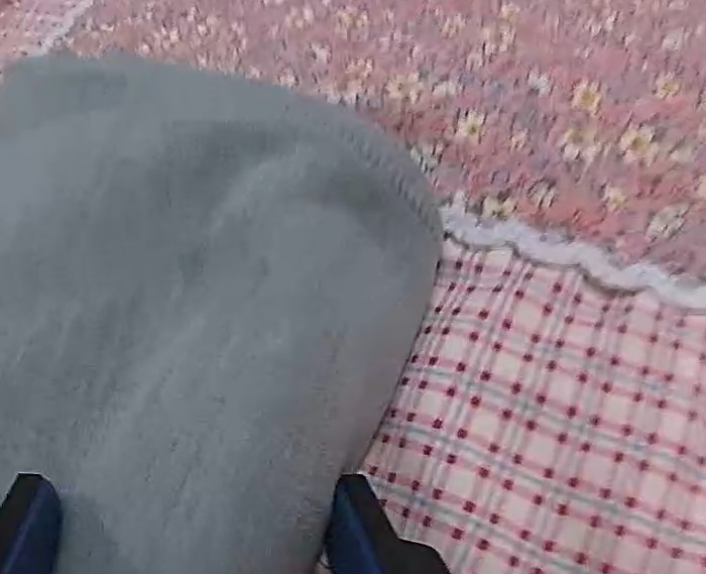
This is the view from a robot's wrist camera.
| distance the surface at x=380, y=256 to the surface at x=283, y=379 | 0.03 meters |
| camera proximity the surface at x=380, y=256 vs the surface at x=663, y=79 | The surface at x=380, y=256 |
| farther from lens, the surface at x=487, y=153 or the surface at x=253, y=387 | The surface at x=487, y=153 |
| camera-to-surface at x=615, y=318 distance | 0.12 meters |
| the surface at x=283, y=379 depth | 0.11 meters |
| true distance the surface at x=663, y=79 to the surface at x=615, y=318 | 0.08 meters |
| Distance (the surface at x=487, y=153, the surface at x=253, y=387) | 0.08 meters |
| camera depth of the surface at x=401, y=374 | 0.12 meters |
